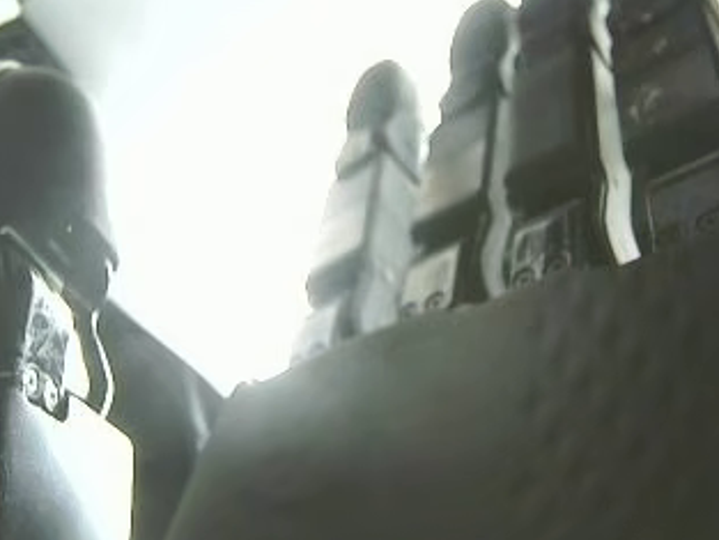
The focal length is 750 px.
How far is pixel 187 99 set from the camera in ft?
2.004

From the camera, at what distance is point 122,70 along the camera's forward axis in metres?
0.617

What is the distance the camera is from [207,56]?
57.7 centimetres

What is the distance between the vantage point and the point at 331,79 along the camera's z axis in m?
0.546

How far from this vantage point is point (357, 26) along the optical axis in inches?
20.10
